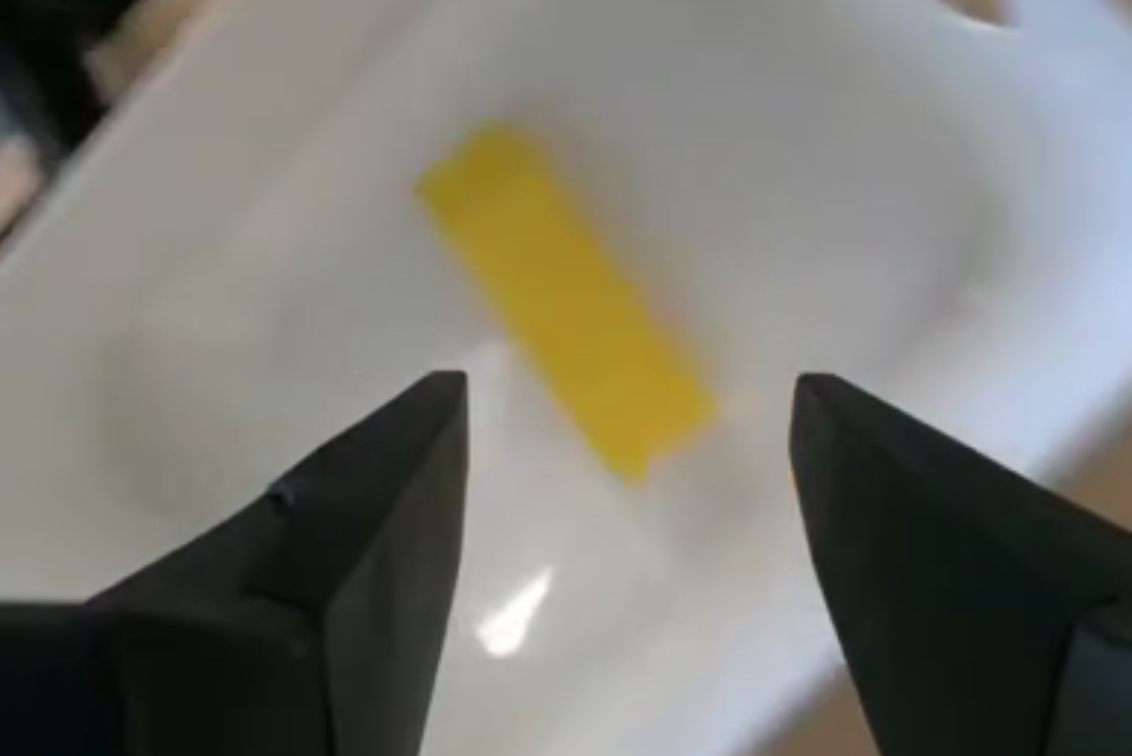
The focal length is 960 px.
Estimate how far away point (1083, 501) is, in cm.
18.5
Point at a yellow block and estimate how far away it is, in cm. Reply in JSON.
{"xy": [563, 295], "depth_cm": 20.2}
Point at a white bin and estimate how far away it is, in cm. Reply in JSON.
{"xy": [915, 198], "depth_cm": 19.1}
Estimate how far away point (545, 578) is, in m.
0.205
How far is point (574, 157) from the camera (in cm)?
20.4
